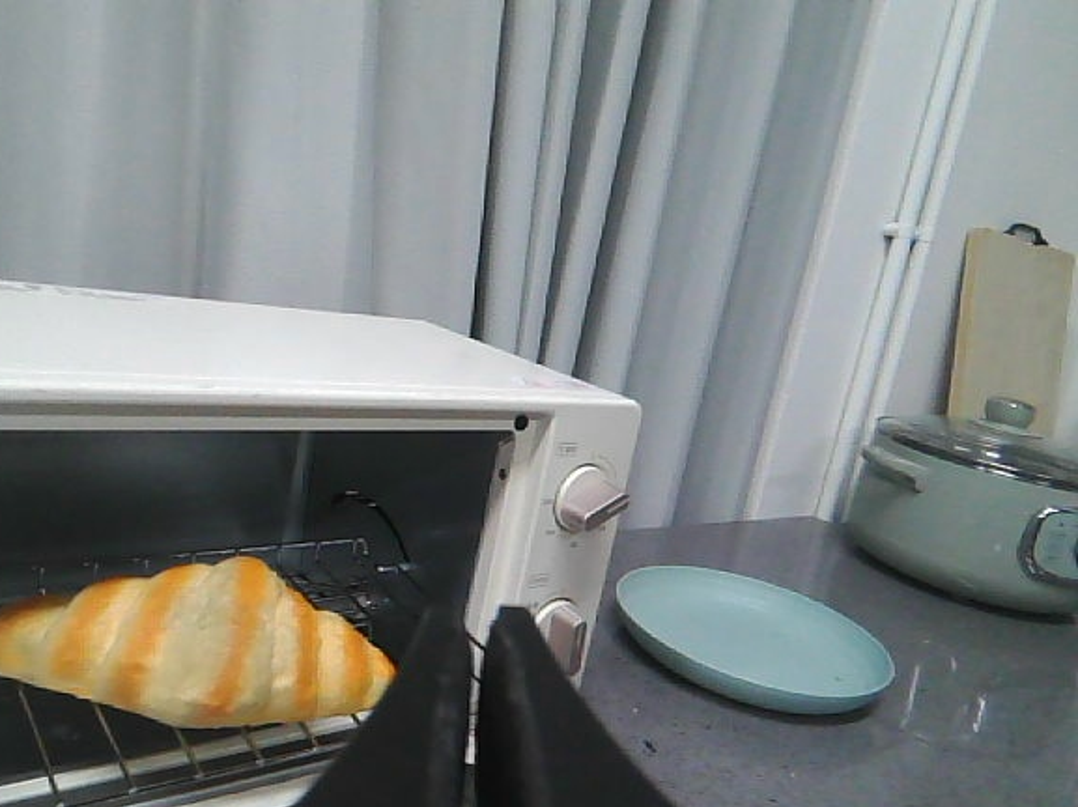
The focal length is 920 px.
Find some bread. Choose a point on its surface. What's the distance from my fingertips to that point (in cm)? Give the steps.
Where the fingertips would meet: pixel (477, 673), depth ≈ 11.6 cm
Bread: pixel (185, 641), depth ≈ 33.8 cm
Ahead = object depth - fingertip depth = 33.8 - 11.6 = 22.2 cm
Right of the fingertips ≈ -10.7 cm
Down from the fingertips ≈ 5.1 cm
Total distance = √(ahead² + right² + down²) = √(22.2² + (-10.7)² + 5.1²) = 25.2 cm
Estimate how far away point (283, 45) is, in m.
0.596
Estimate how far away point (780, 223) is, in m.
0.899
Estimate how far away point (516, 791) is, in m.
0.076
